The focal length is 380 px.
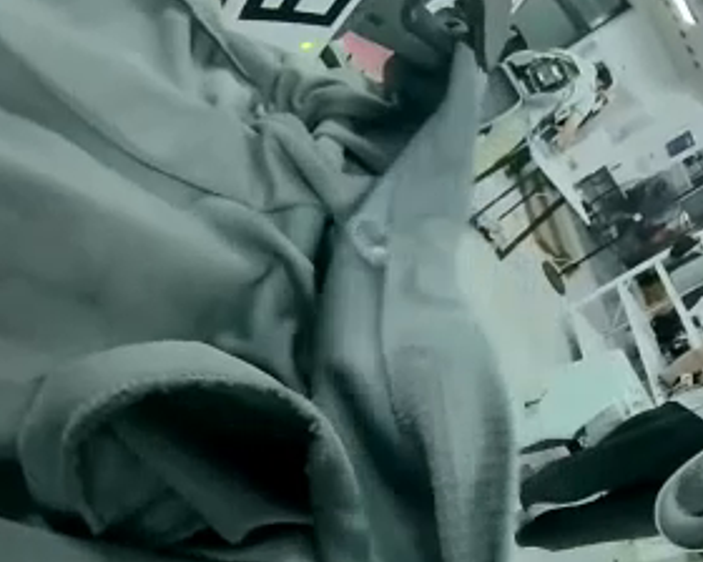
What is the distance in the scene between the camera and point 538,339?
2.570 m

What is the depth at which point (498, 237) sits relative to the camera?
9.810ft

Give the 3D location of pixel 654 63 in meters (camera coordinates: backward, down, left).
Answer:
(-3.859, -3.178, -3.438)

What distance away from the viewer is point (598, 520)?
97.7 centimetres

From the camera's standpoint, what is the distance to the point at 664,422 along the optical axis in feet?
2.792

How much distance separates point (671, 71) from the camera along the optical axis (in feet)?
12.539

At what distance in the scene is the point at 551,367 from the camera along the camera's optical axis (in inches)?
96.59

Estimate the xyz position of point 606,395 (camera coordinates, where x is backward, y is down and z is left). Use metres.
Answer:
(-1.257, 0.429, -1.020)

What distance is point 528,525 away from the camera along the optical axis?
126.9 cm

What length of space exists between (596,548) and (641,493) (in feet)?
3.675

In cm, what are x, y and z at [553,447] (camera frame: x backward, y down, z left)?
(-134.9, 69.8, -83.6)

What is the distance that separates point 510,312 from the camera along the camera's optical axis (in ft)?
8.367

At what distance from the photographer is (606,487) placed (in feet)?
3.237
